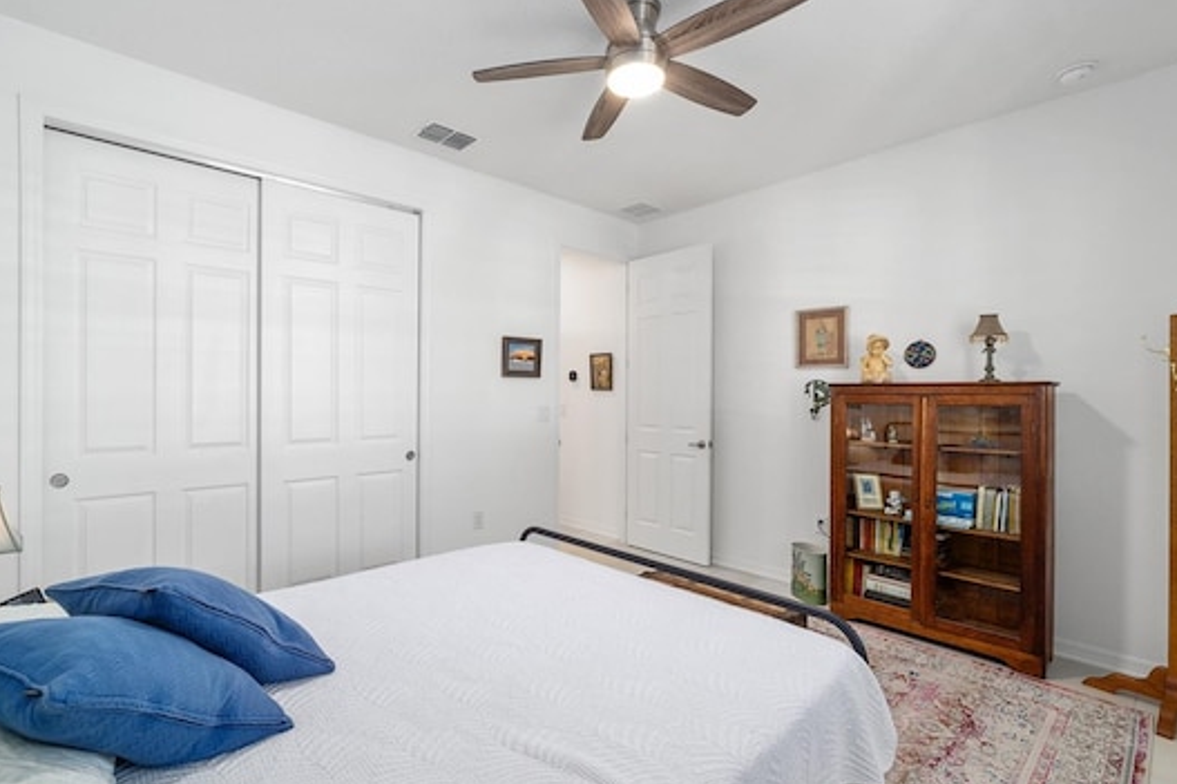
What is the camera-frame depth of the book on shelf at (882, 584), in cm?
316.1
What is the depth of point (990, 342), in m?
2.86
